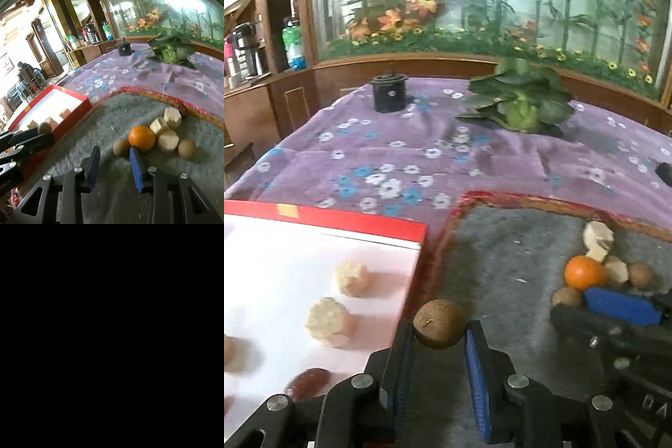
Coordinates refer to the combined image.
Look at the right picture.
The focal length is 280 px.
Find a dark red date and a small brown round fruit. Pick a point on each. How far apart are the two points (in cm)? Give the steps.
Dark red date: pixel (308, 383), depth ≈ 13.9 cm
Small brown round fruit: pixel (440, 324), depth ≈ 11.2 cm
Offset in the image plane ≈ 8.9 cm
Depth offset = 13.9 - 11.2 = 2.7 cm
Distance = sqrt(offset in the image plane^2 + depth offset^2) = sqrt(8.9^2 + 2.7^2) = 9.3 cm
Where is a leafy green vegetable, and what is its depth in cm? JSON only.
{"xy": [516, 99], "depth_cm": 33.8}
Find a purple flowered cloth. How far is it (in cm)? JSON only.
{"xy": [396, 149], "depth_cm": 33.8}
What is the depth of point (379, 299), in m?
0.193
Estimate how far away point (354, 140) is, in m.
0.361
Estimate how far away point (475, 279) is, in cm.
20.2
